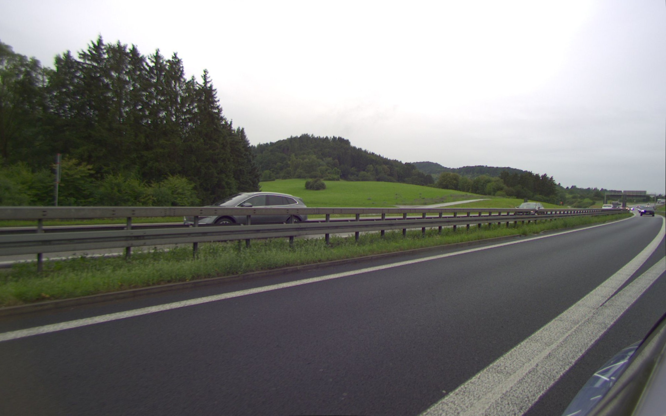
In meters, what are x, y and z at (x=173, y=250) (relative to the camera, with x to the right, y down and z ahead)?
(-3.31, 0.95, 7.37)

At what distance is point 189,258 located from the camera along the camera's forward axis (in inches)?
278

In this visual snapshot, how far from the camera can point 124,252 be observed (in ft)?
25.5

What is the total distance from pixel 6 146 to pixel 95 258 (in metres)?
52.0

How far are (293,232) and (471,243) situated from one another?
26.9 ft

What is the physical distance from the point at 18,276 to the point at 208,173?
133 feet

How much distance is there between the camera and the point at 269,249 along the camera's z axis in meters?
8.77

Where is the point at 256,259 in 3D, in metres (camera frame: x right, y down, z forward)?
(-1.61, 1.20, 7.73)

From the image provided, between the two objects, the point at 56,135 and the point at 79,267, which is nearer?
the point at 79,267

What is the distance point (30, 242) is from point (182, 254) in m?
3.06

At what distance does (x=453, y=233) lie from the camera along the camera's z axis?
15.1m

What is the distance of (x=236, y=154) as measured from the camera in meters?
62.2

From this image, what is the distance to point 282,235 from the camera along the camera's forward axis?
8777 millimetres

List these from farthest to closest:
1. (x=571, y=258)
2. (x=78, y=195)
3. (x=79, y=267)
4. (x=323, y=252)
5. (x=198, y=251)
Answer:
(x=78, y=195) → (x=571, y=258) → (x=323, y=252) → (x=198, y=251) → (x=79, y=267)

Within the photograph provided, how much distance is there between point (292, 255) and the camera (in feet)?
27.3

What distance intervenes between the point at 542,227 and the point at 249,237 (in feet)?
61.5

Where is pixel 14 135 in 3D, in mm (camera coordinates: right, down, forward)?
(-43039, -9069, 47102)

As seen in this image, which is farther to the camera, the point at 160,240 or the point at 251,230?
the point at 251,230

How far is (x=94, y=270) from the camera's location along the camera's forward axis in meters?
6.09

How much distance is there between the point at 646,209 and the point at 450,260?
75279 mm

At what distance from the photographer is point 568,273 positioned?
7.65 metres

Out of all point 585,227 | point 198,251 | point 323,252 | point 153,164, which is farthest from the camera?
point 153,164

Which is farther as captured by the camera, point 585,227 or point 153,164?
point 153,164
